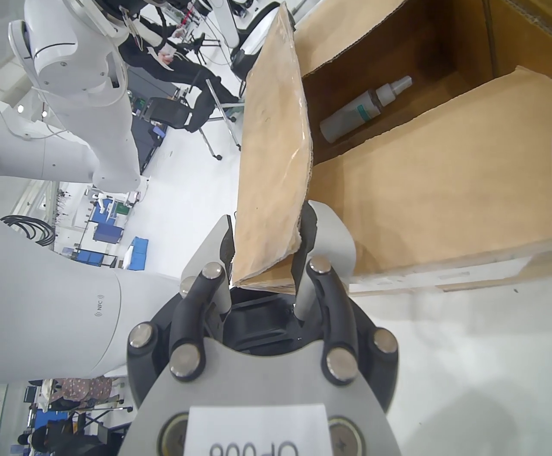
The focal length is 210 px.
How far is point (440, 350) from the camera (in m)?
0.184
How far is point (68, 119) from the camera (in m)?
0.285
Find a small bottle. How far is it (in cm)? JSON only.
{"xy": [368, 105], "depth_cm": 26.3}
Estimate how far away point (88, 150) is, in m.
0.432
